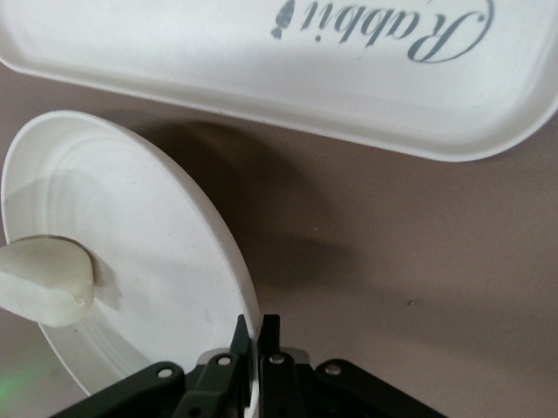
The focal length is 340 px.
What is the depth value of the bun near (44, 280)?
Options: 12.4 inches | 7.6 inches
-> 7.6 inches
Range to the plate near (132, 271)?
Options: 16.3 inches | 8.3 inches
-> 8.3 inches
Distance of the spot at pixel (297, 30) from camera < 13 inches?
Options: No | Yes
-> Yes
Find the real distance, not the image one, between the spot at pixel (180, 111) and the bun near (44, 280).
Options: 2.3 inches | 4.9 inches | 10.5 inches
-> 4.9 inches
